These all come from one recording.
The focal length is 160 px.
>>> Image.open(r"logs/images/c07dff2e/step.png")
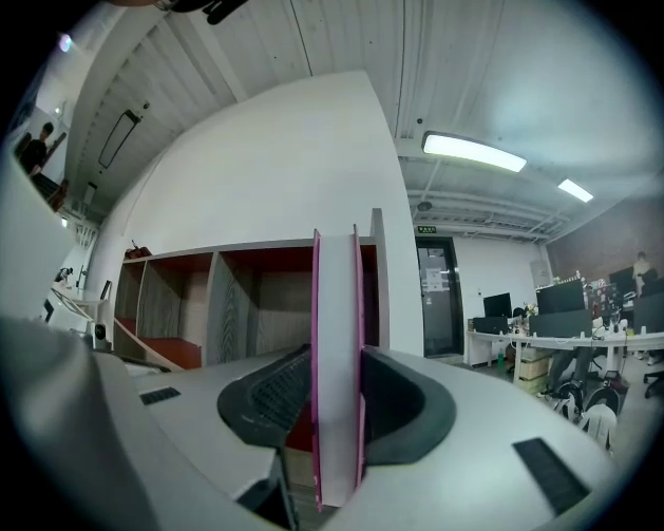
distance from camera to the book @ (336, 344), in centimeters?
about 9.5 cm
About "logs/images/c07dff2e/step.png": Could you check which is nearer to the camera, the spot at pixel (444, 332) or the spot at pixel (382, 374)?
the spot at pixel (382, 374)
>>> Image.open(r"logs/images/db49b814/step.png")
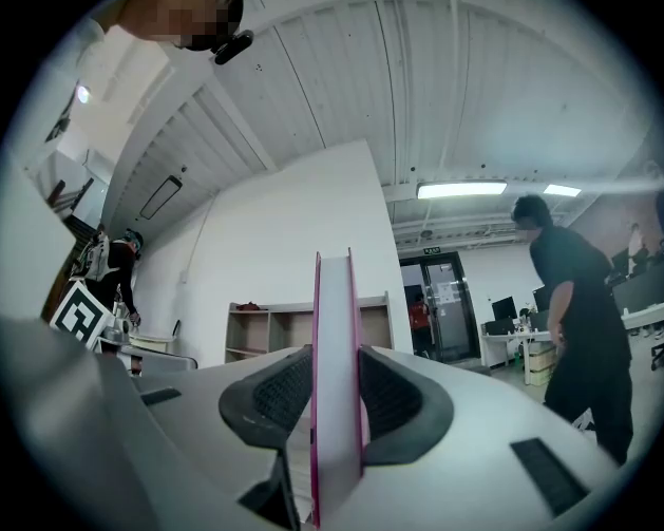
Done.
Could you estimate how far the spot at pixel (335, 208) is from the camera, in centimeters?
about 105.8 cm
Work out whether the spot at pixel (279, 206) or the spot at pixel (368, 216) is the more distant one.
the spot at pixel (279, 206)
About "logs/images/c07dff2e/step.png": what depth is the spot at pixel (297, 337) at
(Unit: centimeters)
about 29.6 cm
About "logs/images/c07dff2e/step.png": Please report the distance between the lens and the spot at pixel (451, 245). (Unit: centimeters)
about 283.9 cm
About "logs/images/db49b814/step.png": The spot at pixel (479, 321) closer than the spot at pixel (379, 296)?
no
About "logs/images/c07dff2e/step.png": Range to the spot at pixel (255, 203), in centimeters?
about 41.9 cm
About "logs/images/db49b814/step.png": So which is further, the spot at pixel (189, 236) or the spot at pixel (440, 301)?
the spot at pixel (440, 301)
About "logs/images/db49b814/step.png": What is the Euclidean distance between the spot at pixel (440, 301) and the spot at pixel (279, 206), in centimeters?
about 343.3 cm
